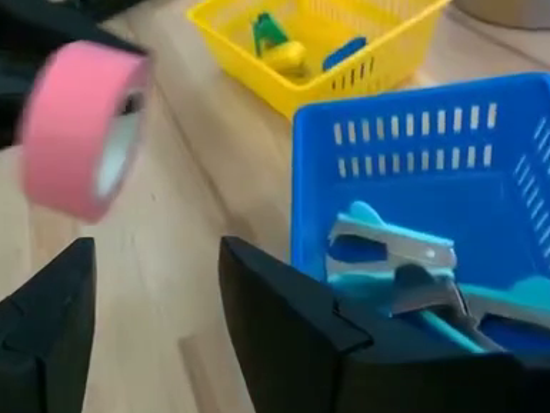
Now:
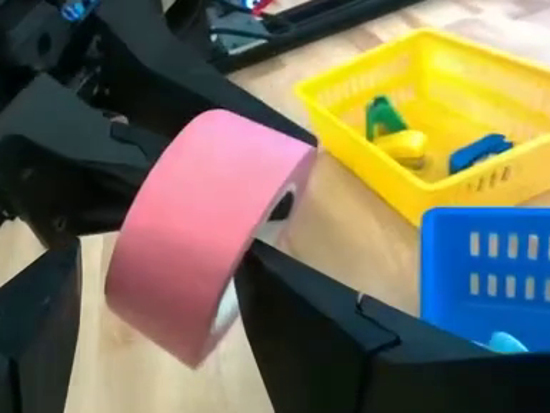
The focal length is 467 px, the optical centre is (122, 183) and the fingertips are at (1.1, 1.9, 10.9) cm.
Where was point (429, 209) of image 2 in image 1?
[300, 107]
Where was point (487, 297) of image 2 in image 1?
[354, 178]
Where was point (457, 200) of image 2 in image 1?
[324, 97]
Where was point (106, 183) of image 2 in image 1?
[6, 109]
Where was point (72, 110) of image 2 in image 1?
out of view
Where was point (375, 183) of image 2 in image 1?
[263, 93]
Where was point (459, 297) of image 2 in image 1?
[330, 182]
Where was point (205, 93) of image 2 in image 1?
[63, 28]
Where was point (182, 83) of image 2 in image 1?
[44, 22]
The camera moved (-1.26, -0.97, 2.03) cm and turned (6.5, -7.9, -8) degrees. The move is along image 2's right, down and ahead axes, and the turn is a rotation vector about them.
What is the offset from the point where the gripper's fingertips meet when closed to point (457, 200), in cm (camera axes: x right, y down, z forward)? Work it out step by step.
Same point in image 1: (324, 97)
Lens distortion: small
With the camera's turn undone = (324, 97) rotated by (-6.5, 7.9, 8) degrees = (410, 182)
Disparity in x = 410 - 457 = -47 px
Pixels from centre = 410 - 122 = 288 px
Depth = (focal length * move right - pixels from centre * move ahead) / disparity = (467 * (-1.26) - 288 * 2.03) / (-47) = (-588.42 - 584.64) / (-47) = -1173.06 / (-47) = 25.0 cm
Right of the camera ~ 18.2 cm
Down from the camera ~ 0.9 cm
Offset = (right, down, depth) - fingertips = (18.2, 0.9, 25.0) - (1.1, 1.9, 10.9) = (17.1, -1.0, 14.1) cm
Between the fingers? no
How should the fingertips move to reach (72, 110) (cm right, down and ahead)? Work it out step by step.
Same point in image 1: out of view, so can't triangulate
Depth by eye ~ 13.0 cm
Right of the camera = (x - centre x) * depth / focal length = (72 - 122) * 13.0 / 467 = -1.4 cm
Down from the camera = (y - centre y) * depth / focal length = (110 - 183) * 13.0 / 467 = -2.0 cm
Offset = (right, down, depth) - fingertips = (-1.4, -2.0, 13.0) - (1.1, 1.9, 10.9) = (-2.5, -3.9, 2.1) cm
Between the fingers? no
